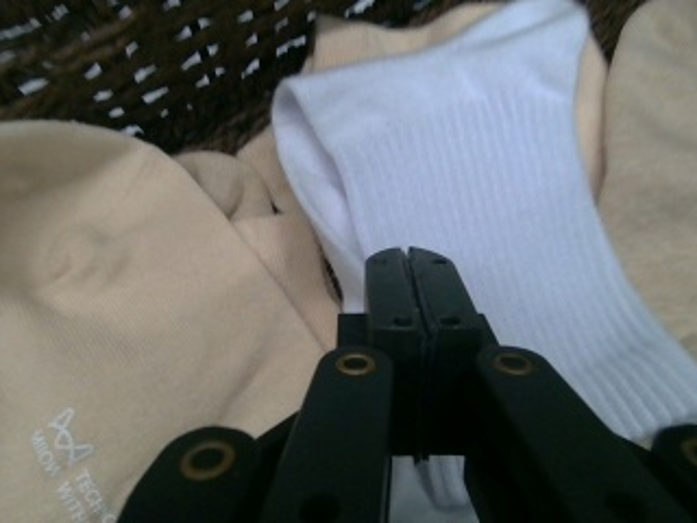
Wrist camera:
Say how much deeper pixel (643, 153) sits than pixel (351, 245). Measure in inches. A rough figure will do. Reply in plain English. Measured from the camera, pixel (643, 153) sits behind pixel (351, 245) by 1 in.
What is the distance between the camera and the white sock at (486, 197) in inches? A rough figure will do. Reply in plain English. The distance from the camera to the white sock at (486, 197) is 4 in.
From pixel (57, 306), how far is pixel (554, 330) in inches? A rough figure will do. Reply in plain English. A string stretched from pixel (57, 306) to pixel (554, 330) would measure 5 in.
Depth to pixel (526, 201), please. Measure in inches. A rough figure will do. Reply in plain English. The depth of pixel (526, 201) is 5 in.
